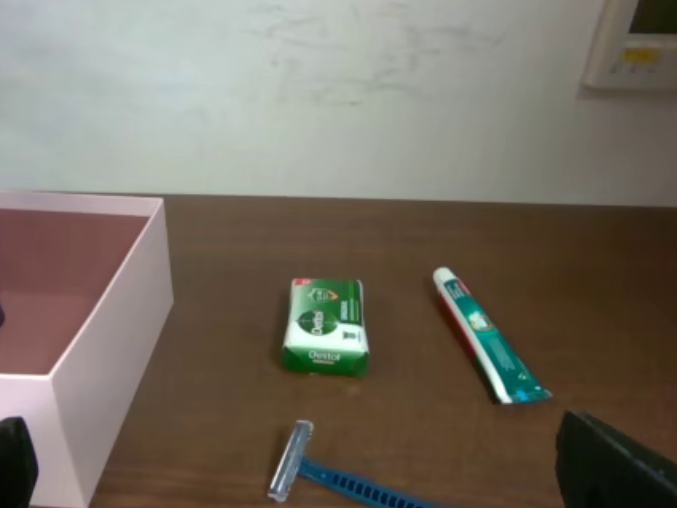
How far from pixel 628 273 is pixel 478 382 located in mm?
249

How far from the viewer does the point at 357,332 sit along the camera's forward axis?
1.176 feet

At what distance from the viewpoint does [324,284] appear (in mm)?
404

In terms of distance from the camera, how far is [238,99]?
56.5cm

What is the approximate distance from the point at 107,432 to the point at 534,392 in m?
0.26

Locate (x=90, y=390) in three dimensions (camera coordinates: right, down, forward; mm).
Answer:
(-122, 67, 241)

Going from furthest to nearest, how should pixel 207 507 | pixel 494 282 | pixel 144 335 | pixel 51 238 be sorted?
1. pixel 494 282
2. pixel 51 238
3. pixel 144 335
4. pixel 207 507

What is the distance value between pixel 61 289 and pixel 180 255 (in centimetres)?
11.4

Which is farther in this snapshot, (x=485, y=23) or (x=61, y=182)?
(x=61, y=182)

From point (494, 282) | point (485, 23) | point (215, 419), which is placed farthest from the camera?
point (485, 23)

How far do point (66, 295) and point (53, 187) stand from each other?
0.844ft

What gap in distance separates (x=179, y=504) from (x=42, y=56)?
492 millimetres

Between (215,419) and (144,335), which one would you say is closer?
(215,419)

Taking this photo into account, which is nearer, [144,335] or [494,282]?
[144,335]

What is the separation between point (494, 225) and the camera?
597 millimetres

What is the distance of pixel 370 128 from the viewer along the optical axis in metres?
0.59

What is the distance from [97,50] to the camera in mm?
525

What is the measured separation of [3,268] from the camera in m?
0.39

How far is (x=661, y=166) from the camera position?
65.0 centimetres

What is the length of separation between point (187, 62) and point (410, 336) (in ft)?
1.22

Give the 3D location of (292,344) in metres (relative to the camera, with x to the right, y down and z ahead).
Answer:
(-0.031, 0.060, 0.343)

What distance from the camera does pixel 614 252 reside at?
0.56m

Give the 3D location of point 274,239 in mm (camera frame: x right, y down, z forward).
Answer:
(-66, -15, 525)
